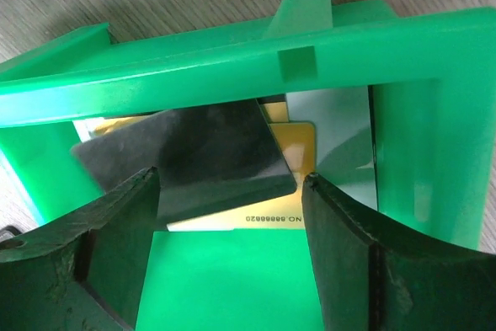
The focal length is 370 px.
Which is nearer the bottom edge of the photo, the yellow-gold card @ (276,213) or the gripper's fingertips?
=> The yellow-gold card @ (276,213).
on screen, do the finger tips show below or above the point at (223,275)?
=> Above.
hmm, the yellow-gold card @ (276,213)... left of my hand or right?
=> Right.
